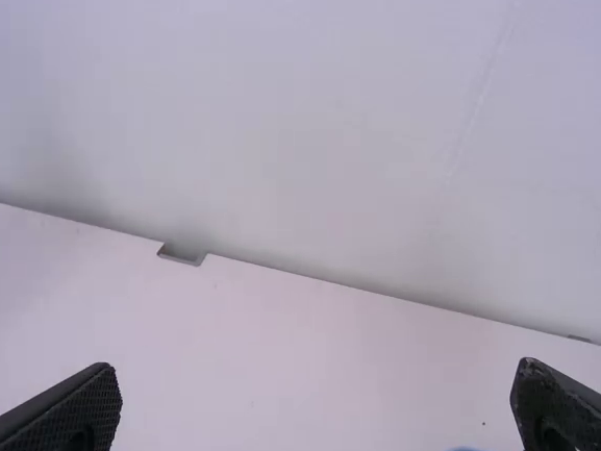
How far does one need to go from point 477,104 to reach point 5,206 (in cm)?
66.3

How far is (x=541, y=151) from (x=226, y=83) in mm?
363

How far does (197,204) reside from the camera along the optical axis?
1.911 feet

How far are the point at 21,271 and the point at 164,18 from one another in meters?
0.357

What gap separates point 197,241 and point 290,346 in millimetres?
231

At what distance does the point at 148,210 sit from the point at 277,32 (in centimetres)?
32.0

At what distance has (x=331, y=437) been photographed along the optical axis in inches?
15.82

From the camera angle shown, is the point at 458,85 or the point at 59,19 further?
the point at 59,19

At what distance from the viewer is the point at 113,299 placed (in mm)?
505

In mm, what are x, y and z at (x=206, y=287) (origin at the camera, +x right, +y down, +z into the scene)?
(-124, 83, 542)

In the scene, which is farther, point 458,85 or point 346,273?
point 346,273

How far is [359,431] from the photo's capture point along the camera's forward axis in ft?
1.346

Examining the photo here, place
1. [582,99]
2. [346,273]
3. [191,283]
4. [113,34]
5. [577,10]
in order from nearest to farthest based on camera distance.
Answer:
1. [577,10]
2. [582,99]
3. [113,34]
4. [191,283]
5. [346,273]

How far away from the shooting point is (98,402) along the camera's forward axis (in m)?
0.087

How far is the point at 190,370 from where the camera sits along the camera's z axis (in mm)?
441

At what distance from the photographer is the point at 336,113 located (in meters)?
0.469

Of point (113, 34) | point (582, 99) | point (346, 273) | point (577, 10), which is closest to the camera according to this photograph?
point (577, 10)

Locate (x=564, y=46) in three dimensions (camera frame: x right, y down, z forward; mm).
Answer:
(254, -173, 387)

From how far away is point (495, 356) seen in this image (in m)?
0.511

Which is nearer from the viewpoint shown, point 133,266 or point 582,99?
point 582,99

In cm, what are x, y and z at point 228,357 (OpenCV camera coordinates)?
(-8.1, 15.0, 46.1)

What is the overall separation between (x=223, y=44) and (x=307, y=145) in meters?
0.146

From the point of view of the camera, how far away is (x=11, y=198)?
65.0 cm
